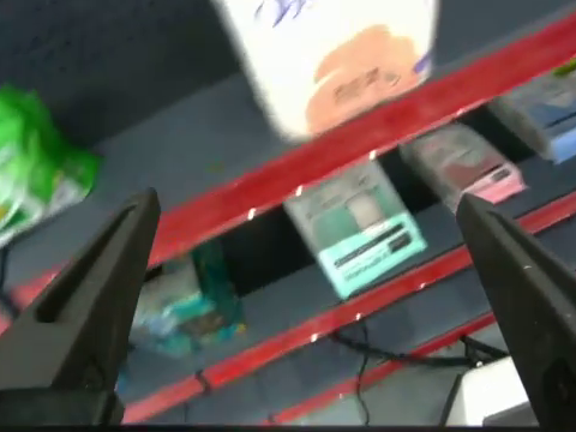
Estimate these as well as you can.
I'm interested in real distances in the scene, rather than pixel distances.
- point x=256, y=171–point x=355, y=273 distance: 36cm.
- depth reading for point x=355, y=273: 65cm.
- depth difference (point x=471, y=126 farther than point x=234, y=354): 16cm.
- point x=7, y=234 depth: 36cm.
